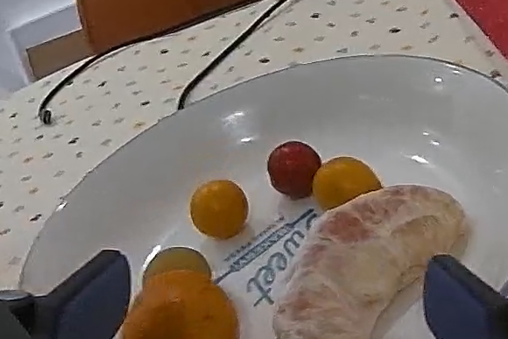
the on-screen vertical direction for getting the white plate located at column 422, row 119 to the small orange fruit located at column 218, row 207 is down
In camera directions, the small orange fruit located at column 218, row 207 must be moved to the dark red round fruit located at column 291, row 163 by 2.9 cm right, 1.7 cm up and 1.1 cm forward.
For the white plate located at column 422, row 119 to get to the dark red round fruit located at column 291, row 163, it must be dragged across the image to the left.
